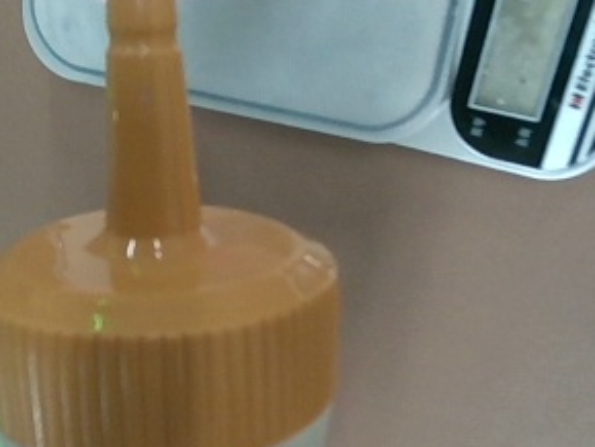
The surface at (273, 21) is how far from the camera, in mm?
247 millimeters.
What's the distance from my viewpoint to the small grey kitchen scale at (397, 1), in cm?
23.5 centimeters.
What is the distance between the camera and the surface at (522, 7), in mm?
240 millimeters.
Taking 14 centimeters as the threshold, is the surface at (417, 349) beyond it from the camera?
Yes.
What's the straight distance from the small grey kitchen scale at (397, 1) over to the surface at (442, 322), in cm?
13.0 centimeters.
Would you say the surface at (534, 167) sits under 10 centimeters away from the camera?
No.
